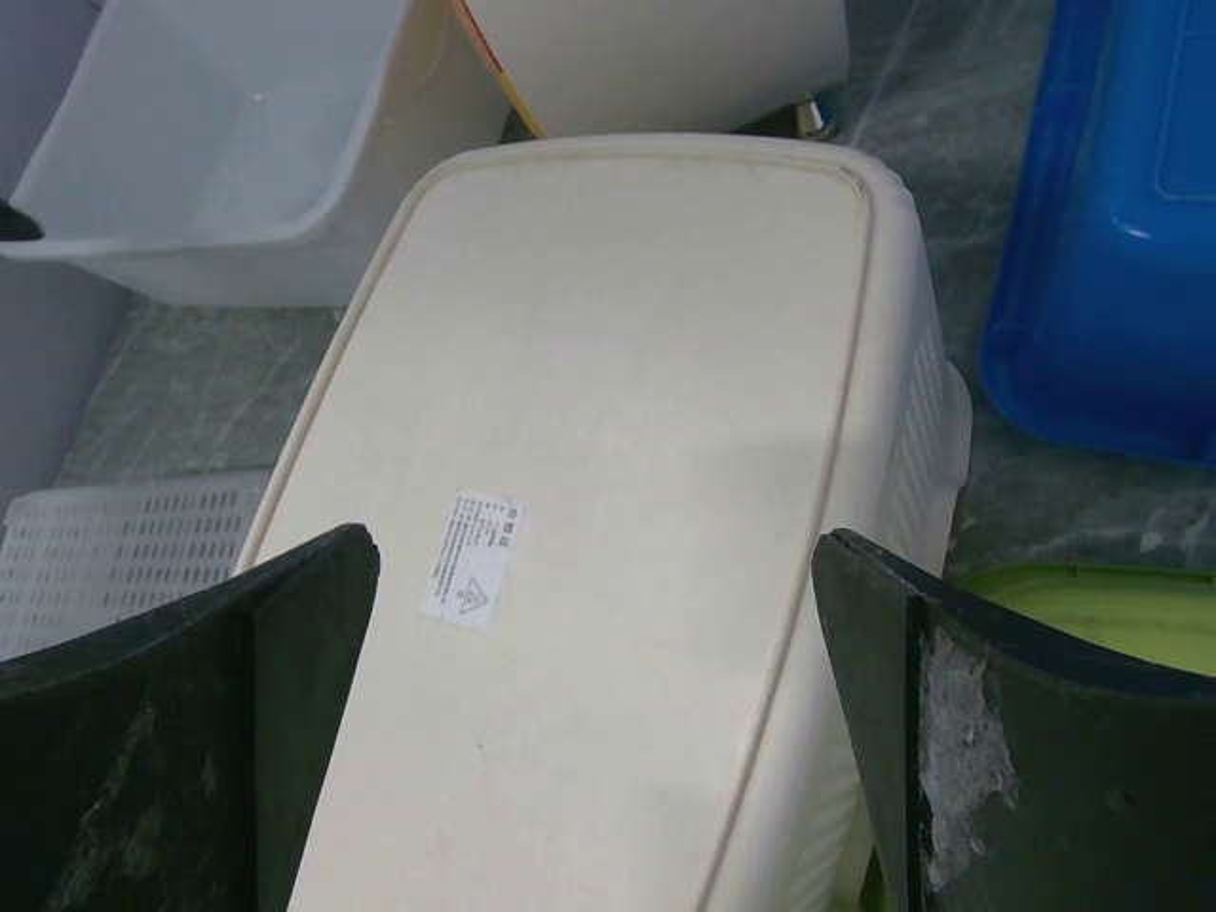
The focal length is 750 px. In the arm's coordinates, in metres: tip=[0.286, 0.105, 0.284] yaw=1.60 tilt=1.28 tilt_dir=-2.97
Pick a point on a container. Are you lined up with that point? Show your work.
Container: at (627, 365)
Where the gripper would land if it went straight down: (732, 599)
Offset right in the picture ≈ -0.034 m
Offset up in the picture ≈ 0.083 m
Picture right, in the arm's axes = (cos(yaw), sin(yaw)) = (cos(1.60), sin(1.60)) = (-0.029, 1.000)
Picture up, in the arm's axes = (-sin(yaw), cos(yaw)) = (-1.000, -0.029)
Move = offset right × picture right + offset up × picture up = -0.034 × (-0.029, 1.000) + 0.083 × (-1.000, -0.029) = (-0.082, -0.036) m
Goal = tip + move = (0.286, 0.105) + (-0.082, -0.036) = (0.204, 0.069) m
Length of the move = √((-0.082)² + (-0.036)²) = 0.090 m
Lined up (within 0.02 m)? 0.090 ≥ 0.02, so no
